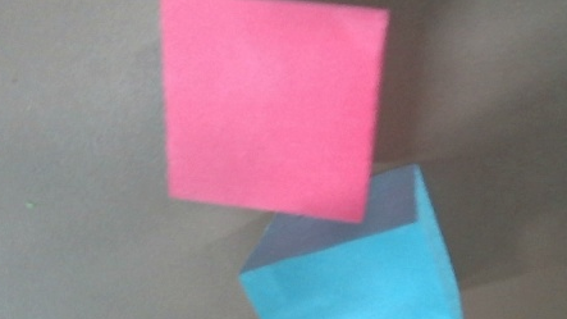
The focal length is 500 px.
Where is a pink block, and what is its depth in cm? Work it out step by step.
Pixel: (273, 80)
Opposite edges: (166, 93), (376, 116)
Size in the image = √((376 − 166)² + (116 − 93)²) = 211 px
Real size ≈ 5.9 cm
Depth = focal length × real size / size in the image = 500 × 5.9 / 211 = 14.0 cm
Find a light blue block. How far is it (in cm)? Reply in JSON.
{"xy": [356, 301], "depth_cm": 15.8}
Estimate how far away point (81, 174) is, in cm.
21.6
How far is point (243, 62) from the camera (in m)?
0.133
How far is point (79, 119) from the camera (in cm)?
20.7
